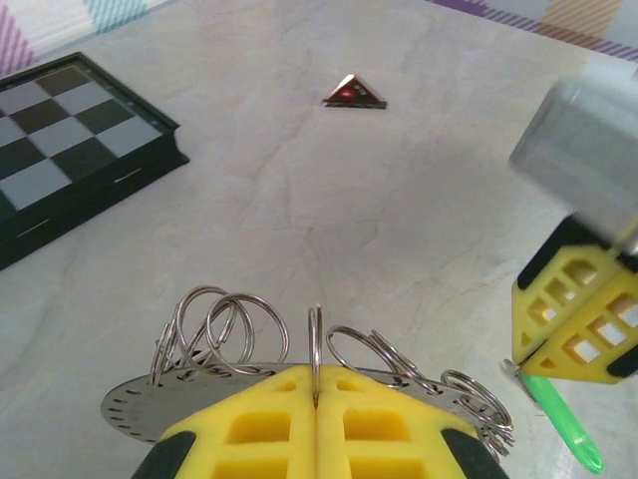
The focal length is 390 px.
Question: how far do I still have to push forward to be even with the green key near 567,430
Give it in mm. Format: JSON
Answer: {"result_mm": 39}

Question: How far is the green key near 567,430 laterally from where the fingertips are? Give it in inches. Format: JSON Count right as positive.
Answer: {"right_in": 4.0}

